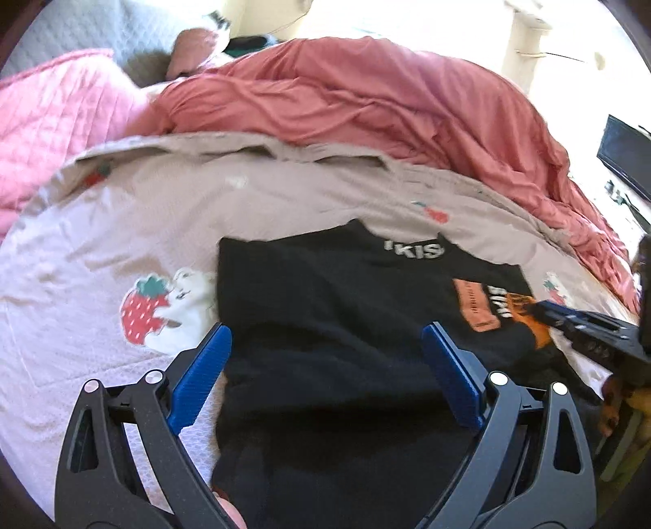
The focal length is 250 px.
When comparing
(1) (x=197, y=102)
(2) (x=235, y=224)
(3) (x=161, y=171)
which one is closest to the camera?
(2) (x=235, y=224)

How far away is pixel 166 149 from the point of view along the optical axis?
319 millimetres

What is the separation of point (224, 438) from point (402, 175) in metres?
0.510

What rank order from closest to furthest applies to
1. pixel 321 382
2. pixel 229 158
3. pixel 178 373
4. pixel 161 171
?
pixel 178 373 → pixel 321 382 → pixel 161 171 → pixel 229 158

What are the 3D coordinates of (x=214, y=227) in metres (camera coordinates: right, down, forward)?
(-0.122, -0.036, 0.255)

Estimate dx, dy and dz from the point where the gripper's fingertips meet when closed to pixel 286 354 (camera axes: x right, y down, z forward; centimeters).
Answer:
(-2.3, 2.3, 1.5)

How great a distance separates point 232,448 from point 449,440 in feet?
0.451

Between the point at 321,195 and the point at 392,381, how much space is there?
27.7cm

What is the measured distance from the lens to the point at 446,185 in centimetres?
49.0

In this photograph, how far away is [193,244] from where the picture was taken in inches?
9.06

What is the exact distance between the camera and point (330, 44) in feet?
1.387

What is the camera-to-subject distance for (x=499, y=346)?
189mm

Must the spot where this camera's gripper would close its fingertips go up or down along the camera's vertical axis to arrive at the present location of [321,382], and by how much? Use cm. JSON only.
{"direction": "down", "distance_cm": 3.5}

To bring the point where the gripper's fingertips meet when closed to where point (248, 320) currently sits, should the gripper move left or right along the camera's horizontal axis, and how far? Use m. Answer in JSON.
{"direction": "left", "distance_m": 0.051}

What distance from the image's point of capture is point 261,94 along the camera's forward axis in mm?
425

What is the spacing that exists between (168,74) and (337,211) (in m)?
0.977

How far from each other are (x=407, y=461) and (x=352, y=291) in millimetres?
130

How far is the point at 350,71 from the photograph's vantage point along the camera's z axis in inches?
17.51

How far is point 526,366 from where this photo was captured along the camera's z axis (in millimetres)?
173

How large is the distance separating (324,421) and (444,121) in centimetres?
64.1

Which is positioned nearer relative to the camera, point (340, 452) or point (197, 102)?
point (340, 452)

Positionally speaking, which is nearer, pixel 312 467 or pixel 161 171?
pixel 312 467

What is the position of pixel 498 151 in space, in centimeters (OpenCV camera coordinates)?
(49.3, -30.7, 54.1)

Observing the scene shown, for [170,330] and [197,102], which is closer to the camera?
[170,330]

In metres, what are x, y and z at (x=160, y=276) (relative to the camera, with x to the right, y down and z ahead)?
(-0.150, 0.016, 0.194)

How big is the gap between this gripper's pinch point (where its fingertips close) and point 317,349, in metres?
0.028

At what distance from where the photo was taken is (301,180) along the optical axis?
375 millimetres
